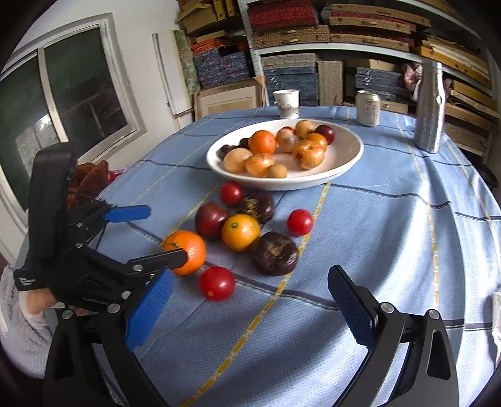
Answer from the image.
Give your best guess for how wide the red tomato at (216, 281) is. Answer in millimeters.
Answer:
about 30 mm
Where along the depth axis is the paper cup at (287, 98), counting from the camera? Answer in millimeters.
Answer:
about 450 mm
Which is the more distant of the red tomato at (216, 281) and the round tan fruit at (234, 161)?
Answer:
the round tan fruit
